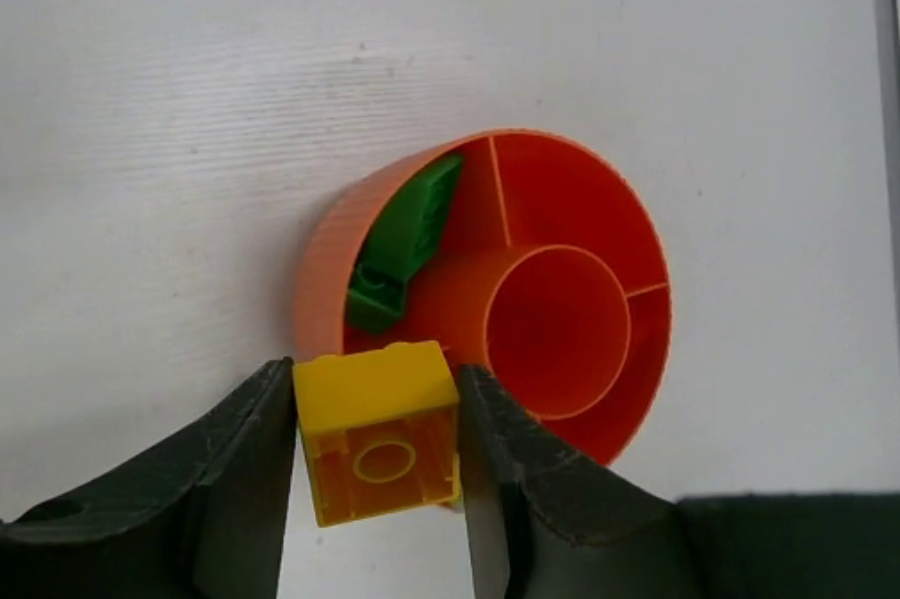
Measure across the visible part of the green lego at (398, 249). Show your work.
True span ≈ 7.6 cm
Edges: (358, 328), (447, 155)
Apparent span = √((447 - 358)² + (328 - 155)²) = 195 px
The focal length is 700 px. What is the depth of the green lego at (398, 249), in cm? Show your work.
Depth = focal length × true span / apparent span = 700 × 7.6 / 195 = 27.3 cm
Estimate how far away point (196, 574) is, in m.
0.075
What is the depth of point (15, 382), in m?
0.284
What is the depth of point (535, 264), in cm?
26.4
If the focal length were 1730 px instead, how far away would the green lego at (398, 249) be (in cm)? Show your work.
Depth = focal length × true span / apparent span = 1730 × 7.6 / 195 = 67.4 cm
